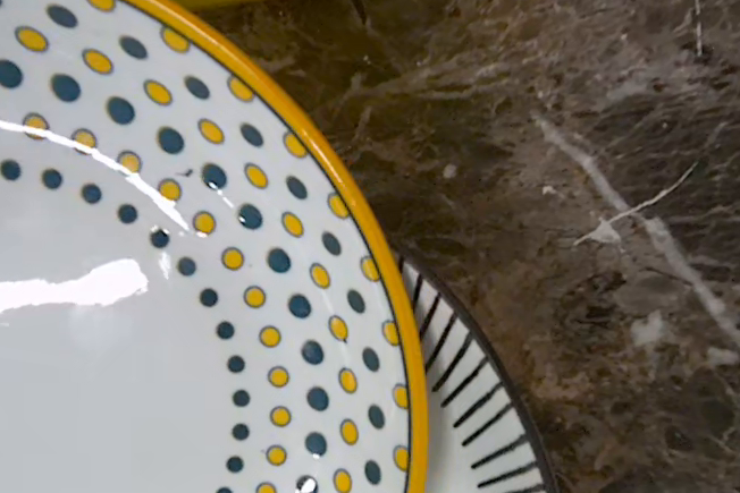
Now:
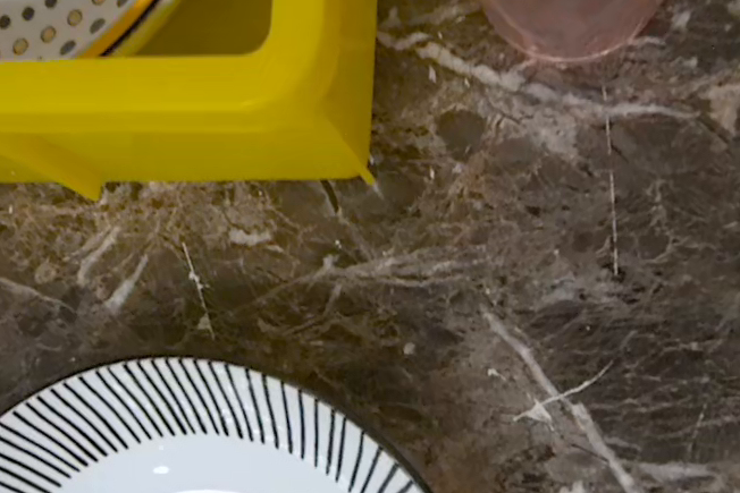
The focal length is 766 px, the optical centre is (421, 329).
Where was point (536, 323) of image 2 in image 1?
[600, 126]
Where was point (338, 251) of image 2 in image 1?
[367, 67]
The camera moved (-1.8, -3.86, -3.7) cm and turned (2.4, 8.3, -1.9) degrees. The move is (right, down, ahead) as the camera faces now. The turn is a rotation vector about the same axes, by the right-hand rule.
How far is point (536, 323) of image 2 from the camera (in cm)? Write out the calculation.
Match in image 1: (600, 126)
Lens distortion: small, but non-square pixels can throw off triangulation
Estimated depth ≈ 24.5 cm
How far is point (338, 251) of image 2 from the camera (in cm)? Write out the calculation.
Match in image 1: (367, 67)
Lens distortion: small, but non-square pixels can throw off triangulation
Estimated depth ≈ 26.0 cm
